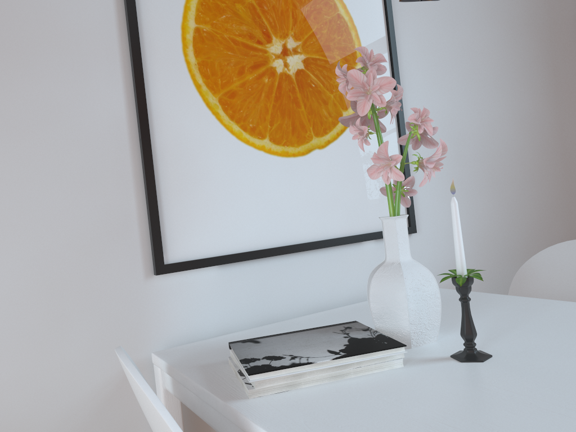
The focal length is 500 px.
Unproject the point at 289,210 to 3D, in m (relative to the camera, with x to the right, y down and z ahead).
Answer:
(0.04, 0.00, 1.29)

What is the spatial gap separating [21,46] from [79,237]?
0.40m

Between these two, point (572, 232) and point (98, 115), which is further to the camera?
point (572, 232)

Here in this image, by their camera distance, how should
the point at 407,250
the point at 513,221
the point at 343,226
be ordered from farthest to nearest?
1. the point at 513,221
2. the point at 343,226
3. the point at 407,250

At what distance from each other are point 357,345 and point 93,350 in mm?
567

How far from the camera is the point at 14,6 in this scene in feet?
3.30

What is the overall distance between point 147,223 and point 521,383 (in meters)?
0.79

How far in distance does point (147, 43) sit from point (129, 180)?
31 cm

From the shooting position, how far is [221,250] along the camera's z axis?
3.90 feet

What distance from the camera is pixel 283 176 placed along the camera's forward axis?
128 centimetres

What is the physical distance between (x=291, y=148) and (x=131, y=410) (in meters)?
0.73

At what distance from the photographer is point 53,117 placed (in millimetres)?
1032

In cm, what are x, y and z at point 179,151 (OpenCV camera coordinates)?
(-22, -14, 115)

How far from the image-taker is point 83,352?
3.40ft

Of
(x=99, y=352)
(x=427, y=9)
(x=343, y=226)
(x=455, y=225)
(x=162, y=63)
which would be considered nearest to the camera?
(x=455, y=225)

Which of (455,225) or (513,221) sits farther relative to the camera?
(513,221)

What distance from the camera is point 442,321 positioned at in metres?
1.07

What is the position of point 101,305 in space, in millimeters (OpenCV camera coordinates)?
(-364, 202, 1058)

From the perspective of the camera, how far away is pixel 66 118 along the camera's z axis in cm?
104

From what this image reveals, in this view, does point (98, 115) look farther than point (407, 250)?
Yes

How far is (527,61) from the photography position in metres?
1.84

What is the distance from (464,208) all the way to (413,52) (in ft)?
1.73

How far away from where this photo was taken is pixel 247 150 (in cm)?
124
